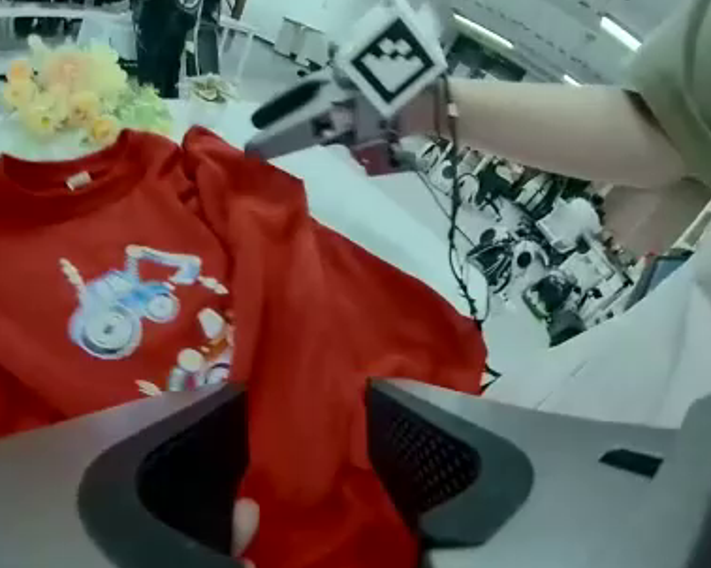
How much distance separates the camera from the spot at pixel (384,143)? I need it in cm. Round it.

24 cm

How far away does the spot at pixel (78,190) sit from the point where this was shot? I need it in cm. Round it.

17 cm

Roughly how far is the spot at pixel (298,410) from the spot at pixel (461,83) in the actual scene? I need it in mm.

322 mm

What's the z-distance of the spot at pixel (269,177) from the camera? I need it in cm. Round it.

26 cm

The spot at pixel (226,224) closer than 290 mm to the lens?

yes

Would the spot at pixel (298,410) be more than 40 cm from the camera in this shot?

no

